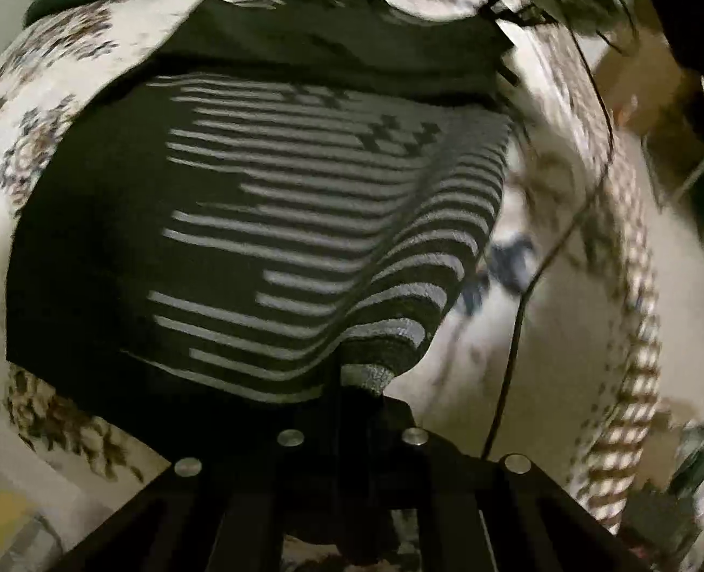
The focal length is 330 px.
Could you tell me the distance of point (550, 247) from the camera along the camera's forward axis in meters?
0.266

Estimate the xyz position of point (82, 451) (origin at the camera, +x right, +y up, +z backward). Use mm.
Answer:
(-215, -133, -174)

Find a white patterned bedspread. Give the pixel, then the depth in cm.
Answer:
(578, 307), 24.9 cm

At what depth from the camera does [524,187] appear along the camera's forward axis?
287mm

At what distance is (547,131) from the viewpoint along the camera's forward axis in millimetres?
326

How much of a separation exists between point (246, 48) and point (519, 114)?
0.338 meters

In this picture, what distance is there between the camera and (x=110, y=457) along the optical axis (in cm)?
17.8

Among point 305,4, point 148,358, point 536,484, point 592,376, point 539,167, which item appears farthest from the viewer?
point 305,4

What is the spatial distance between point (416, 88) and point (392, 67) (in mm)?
40

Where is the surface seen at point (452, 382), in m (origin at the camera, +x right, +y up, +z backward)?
(0.070, -0.067, -0.219)

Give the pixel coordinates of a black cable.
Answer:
[520,311]

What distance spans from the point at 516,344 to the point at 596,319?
0.334ft

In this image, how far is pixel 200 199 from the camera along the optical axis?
9.28 inches

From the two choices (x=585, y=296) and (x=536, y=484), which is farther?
(x=585, y=296)

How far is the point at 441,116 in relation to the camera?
30.5cm

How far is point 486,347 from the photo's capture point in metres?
0.230

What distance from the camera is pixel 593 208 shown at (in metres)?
0.293

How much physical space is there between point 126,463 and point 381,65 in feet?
1.495

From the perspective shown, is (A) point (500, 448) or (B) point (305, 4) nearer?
(A) point (500, 448)
